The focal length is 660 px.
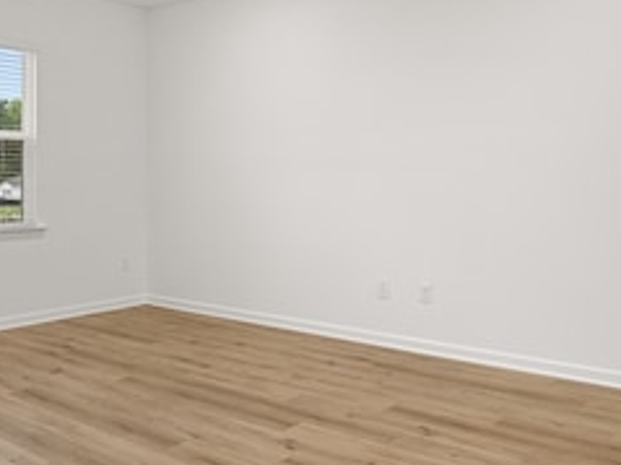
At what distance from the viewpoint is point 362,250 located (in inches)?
194

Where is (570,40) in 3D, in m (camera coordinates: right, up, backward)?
(1.51, 1.16, -4.05)

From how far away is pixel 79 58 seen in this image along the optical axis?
547 cm

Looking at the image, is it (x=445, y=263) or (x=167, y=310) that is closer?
(x=445, y=263)

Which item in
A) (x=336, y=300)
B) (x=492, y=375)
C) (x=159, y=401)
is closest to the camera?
(x=159, y=401)

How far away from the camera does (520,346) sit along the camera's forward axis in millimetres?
4344

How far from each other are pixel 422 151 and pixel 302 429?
2.20 meters

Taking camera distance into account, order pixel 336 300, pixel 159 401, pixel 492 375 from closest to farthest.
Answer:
pixel 159 401
pixel 492 375
pixel 336 300

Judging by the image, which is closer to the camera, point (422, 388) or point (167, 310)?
point (422, 388)

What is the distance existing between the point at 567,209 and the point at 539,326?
73cm

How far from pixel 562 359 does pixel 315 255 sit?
1.85 m

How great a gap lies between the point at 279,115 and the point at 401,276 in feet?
5.34

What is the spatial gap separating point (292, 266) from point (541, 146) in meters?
2.08

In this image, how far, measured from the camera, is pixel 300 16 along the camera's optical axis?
5.14m

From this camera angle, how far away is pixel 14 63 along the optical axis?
5.07 meters

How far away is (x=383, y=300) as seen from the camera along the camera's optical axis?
15.9 ft

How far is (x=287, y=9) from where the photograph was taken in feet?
17.1

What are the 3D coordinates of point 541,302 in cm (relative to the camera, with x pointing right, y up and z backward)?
(137, -40, -426)

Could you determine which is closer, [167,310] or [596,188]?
[596,188]

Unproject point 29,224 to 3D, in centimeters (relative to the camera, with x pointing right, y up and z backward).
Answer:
(-233, 7, -520)

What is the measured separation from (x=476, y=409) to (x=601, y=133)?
1737mm

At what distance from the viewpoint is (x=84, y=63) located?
217 inches

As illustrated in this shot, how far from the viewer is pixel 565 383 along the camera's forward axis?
13.5 ft
